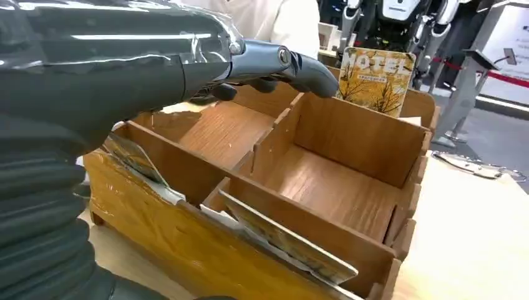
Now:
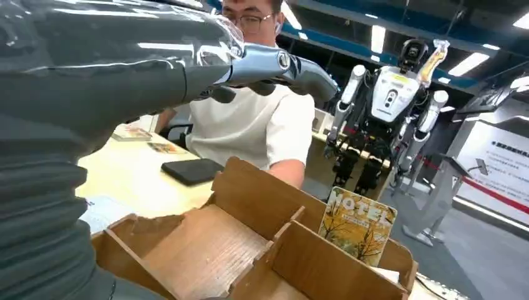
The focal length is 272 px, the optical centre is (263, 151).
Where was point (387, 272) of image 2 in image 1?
[408, 118]
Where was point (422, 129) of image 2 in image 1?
[440, 21]
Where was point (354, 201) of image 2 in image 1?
[368, 58]
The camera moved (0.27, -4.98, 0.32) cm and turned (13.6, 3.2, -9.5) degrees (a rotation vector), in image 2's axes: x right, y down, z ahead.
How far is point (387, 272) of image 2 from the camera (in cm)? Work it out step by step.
Same point in image 1: (408, 118)
Lens distortion: small
With the camera's turn undone = (408, 118) rotated by (-13.6, -3.2, 9.5) degrees = (388, 205)
Parallax in y = 205 - 272 = -67 px
Pixels from centre = 205 - 151 = 54 px
Depth = (focal length × move down - pixels from centre × move ahead) / parallax = (272 × (-4.98) - 54 × 0.32) / (-67) = (-1354.56 - 17.28) / (-67) = -1371.84 / (-67) = 20.5 cm
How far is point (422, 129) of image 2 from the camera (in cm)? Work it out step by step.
Same point in image 1: (440, 21)
Lens distortion: small
With the camera's turn undone = (440, 21) rotated by (-13.6, -3.2, 9.5) degrees = (420, 122)
Parallax in y = 122 - 129 = -7 px, too small to triangulate
Estimated depth ≈ 181.0 cm
